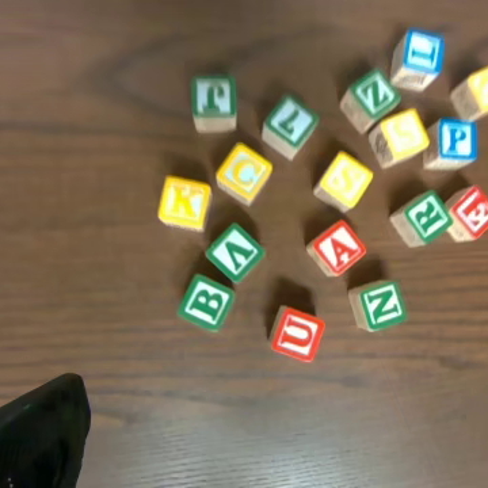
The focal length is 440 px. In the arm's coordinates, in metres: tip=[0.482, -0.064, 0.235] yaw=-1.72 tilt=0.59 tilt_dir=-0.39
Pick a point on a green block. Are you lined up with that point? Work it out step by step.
Green block: at (233, 252)
Spot straight below the gripper: (244, 327)
Gap right in the picture ≈ -0.009 m
Gap up in the picture ≈ 0.052 m
Picture right, in the arm's axes = (cos(yaw), sin(yaw)) = (cos(-1.72), sin(-1.72)) = (-0.149, -0.989)
Picture up, in the arm's axes = (-sin(yaw), cos(yaw)) = (0.989, -0.149)
Move = gap right · picture right + gap up · picture up = -0.009 · (-0.149, -0.989) + 0.052 · (0.989, -0.149) = (0.053, 0.001) m
Target = tip + move = (0.482, -0.064) + (0.053, 0.001) = (0.535, -0.063) m
Length of the move = √(0.053² + 0.001²) = 0.053 m
Lined up (within 0.02 m)? 0.053 ≥ 0.02, so no
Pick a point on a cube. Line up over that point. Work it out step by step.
Cube: at (369, 100)
Spot straight below the gripper: (244, 327)
Gap right in the picture ≈ 0.086 m
Gap up in the picture ≈ 0.167 m
Picture right, in the arm's axes = (cos(yaw), sin(yaw)) = (cos(-1.72), sin(-1.72)) = (-0.149, -0.989)
Picture up, in the arm's axes = (-sin(yaw), cos(yaw)) = (0.989, -0.149)
Move = gap right · picture right + gap up · picture up = 0.086 · (-0.149, -0.989) + 0.167 · (0.989, -0.149) = (0.152, -0.110) m
Target = tip + move = (0.482, -0.064) + (0.152, -0.110) = (0.634, -0.174) m
Length of the move = √(0.152² + (-0.110)²) = 0.188 m
Already lined up (within 0.02 m)? 0.188 ≥ 0.02, so no
